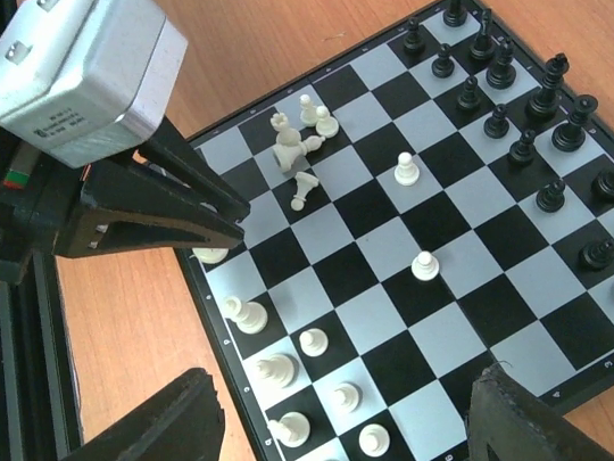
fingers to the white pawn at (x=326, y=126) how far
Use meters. 0.24 meters
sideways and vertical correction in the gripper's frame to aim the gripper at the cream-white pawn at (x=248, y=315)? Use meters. 0.05 meters to the left, 0.08 meters down
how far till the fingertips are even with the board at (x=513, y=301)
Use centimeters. 14 centimeters
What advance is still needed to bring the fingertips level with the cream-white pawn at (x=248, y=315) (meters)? 0.13 meters
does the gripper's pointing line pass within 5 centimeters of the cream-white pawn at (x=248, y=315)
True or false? false
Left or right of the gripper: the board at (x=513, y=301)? right
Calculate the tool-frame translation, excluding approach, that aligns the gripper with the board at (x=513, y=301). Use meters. 0.10 meters to the right, 0.07 meters down
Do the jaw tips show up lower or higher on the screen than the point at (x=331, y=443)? higher
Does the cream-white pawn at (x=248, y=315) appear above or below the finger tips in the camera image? above
